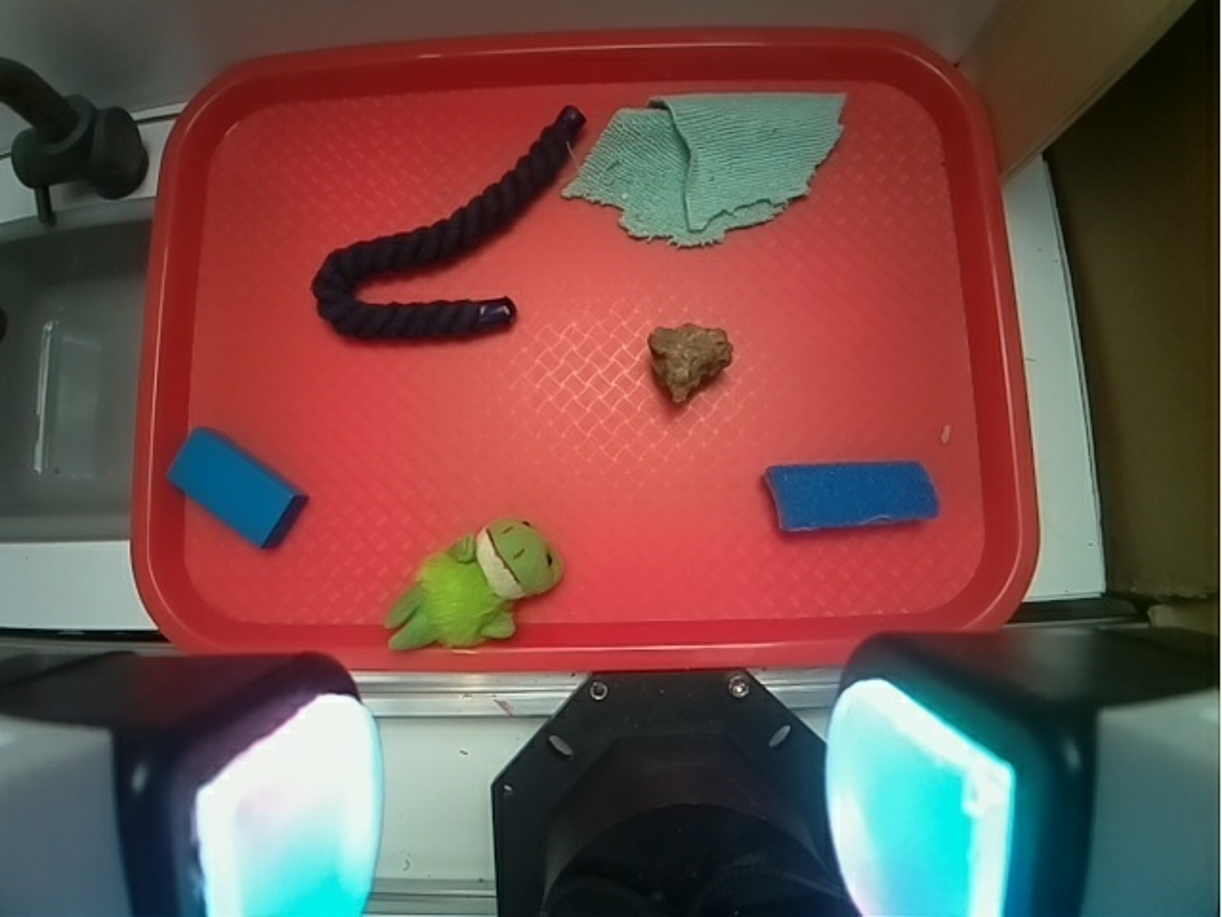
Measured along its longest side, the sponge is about 3 inches.
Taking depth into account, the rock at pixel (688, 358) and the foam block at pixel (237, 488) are 8 inches apart.
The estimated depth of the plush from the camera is 10 inches.
